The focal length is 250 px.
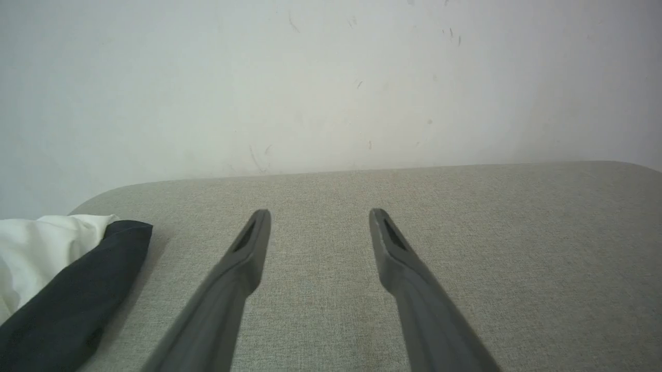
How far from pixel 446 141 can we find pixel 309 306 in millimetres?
494

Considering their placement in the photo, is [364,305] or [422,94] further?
[422,94]

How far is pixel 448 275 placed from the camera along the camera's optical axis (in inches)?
9.70

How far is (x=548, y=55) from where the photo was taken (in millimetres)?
473

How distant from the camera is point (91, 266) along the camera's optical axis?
0.225 metres

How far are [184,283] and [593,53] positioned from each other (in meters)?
0.790

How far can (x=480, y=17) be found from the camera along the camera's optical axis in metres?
0.437

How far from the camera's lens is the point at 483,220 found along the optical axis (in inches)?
12.29

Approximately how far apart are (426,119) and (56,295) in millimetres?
601

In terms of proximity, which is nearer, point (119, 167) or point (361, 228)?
point (361, 228)

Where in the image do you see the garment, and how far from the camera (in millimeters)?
[61,278], 207 millimeters

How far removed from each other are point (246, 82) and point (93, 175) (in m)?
0.460

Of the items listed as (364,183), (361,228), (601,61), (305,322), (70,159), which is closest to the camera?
(305,322)

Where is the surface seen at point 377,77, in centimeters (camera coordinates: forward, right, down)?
(49.3, 9.4, -20.1)

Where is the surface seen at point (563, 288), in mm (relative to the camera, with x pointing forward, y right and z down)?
(229, 220, 100)

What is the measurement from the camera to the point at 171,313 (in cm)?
22.7

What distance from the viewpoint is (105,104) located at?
1.652 ft

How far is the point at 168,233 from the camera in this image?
322 mm
